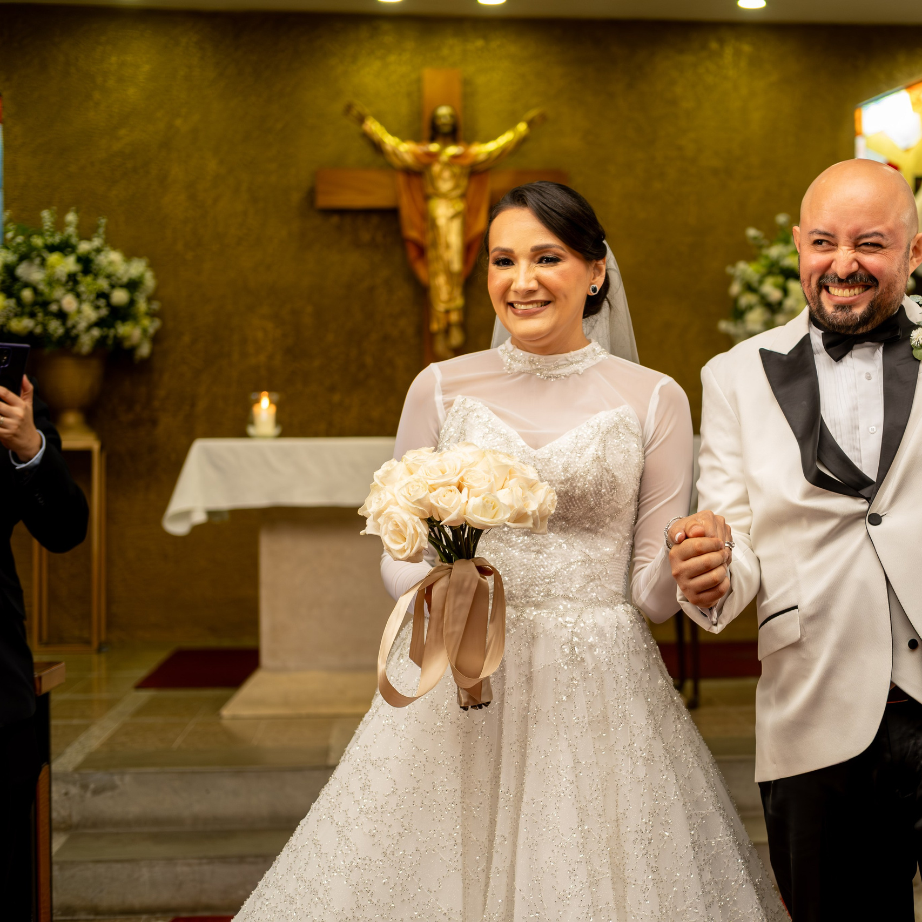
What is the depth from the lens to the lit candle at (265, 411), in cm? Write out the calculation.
Opposite edges: (264, 391), (264, 437)
Physical size across the view ~ 17.6 cm
Size in the image = 437 - 391 = 46 px
Focal length ~ 2030 px
Distance from the camera = focal length * physical size / size in the image = 2030 * 17.6 / 46 = 776.7 cm
